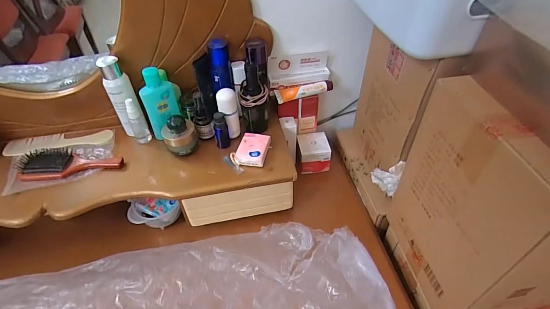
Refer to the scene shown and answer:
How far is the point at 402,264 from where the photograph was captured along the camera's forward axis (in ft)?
2.033

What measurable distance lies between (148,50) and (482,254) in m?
0.628

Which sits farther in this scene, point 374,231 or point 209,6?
point 374,231

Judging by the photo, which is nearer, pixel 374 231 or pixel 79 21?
pixel 374 231

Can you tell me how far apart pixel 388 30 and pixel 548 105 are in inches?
8.56

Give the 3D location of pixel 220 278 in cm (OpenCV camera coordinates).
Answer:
(-10.0, 22.8, 58.4)

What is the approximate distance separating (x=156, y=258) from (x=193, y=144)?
224mm

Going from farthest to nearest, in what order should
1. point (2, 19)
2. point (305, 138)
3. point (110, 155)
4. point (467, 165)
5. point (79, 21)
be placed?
1. point (79, 21)
2. point (2, 19)
3. point (305, 138)
4. point (110, 155)
5. point (467, 165)

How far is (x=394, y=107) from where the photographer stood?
58.5cm

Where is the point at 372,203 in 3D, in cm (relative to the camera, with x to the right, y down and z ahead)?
(20.9, 10.6, 68.5)

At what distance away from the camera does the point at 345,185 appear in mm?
775

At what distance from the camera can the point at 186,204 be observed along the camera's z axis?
0.605m

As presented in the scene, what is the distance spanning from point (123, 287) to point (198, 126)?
0.324 meters

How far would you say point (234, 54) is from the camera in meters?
0.650

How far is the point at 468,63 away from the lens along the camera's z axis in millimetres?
434

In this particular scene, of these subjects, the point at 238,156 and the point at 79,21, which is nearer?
the point at 238,156

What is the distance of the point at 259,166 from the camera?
1.968 ft

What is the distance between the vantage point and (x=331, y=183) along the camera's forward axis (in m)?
0.803

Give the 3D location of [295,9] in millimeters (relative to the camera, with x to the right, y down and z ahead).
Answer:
(54, -376, 824)

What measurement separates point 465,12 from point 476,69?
0.084 meters

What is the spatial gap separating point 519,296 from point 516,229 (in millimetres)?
156

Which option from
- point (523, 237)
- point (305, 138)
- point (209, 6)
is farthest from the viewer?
point (305, 138)

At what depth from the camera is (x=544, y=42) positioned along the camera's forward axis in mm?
301
